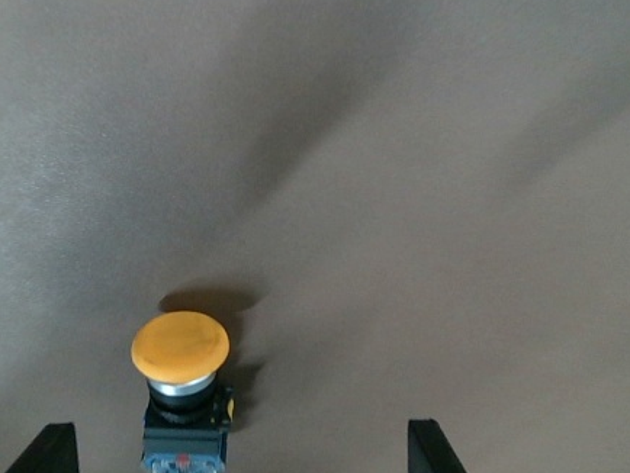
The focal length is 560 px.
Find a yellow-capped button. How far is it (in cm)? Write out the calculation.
Position in the image: (182, 347)
Endpoints: (132, 359), (226, 335)
Span in the image = sqrt((226 - 132)^2 + (359 - 335)^2) = 97 px
Physical span ≈ 3.8 cm
Depth = focal length * physical span / span in the image = 560 * 3.8 / 97 = 21.9 cm
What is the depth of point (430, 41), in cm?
19.1
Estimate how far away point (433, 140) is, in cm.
20.8
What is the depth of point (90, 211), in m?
0.221
